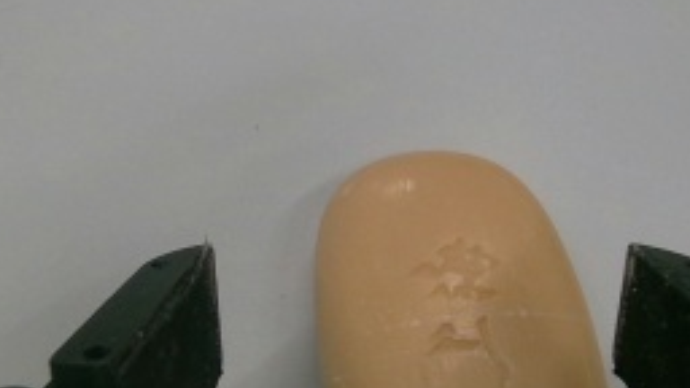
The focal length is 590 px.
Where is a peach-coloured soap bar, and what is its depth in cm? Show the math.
Pixel: (462, 362)
Edge pixels: (325, 377), (596, 347)
Size in the image = √((596 - 325)² + (377 - 347)²) = 273 px
Real size ≈ 5.4 cm
Distance = focal length · real size / size in the image = 590 · 5.4 / 273 = 11.7 cm
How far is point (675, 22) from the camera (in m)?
0.195
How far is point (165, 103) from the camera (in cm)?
16.9
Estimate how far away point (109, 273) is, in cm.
14.3
